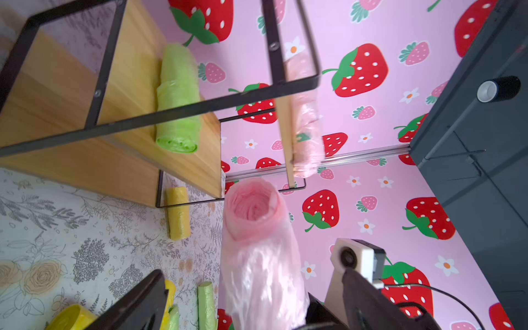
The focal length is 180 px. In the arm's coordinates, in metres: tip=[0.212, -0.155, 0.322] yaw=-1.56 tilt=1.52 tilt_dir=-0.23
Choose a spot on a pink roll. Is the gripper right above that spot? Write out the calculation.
Pink roll: at (308, 147)
Where the gripper would land: left of the image
Offset right in the image ≈ 0.053 m
Offset up in the image ≈ 0.166 m
Image right, in the arm's axes = (cos(yaw), sin(yaw)) = (cos(-1.56), sin(-1.56)) = (0.011, -1.000)
Image up, in the arm's axes = (-sin(yaw), cos(yaw)) = (1.000, 0.011)
Move = offset right × image right + offset up × image up = 0.053 × (0.011, -1.000) + 0.166 × (1.000, 0.011) = (0.167, -0.051) m
New position = tip + move = (0.212, -0.155) + (0.167, -0.051) = (0.379, -0.206) m
Distance to move = √(0.167² + (-0.051)²) = 0.175 m
Lined up (within 0.02 m)? 0.175 ≥ 0.02, so no
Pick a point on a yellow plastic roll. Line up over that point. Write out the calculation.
Yellow plastic roll: at (176, 194)
Where the gripper would land: left of the image
Offset right in the image ≈ 0.202 m
Offset up in the image ≈ 0.292 m
Image right, in the arm's axes = (cos(yaw), sin(yaw)) = (cos(-1.56), sin(-1.56)) = (0.011, -1.000)
Image up, in the arm's axes = (-sin(yaw), cos(yaw)) = (1.000, 0.011)
Move = offset right × image right + offset up × image up = 0.202 × (0.011, -1.000) + 0.292 × (1.000, 0.011) = (0.294, -0.199) m
New position = tip + move = (0.212, -0.155) + (0.294, -0.199) = (0.506, -0.354) m
Distance to move = √(0.294² + (-0.199)²) = 0.355 m
Lined up before the move (within 0.02 m)? 0.355 ≥ 0.02, so no
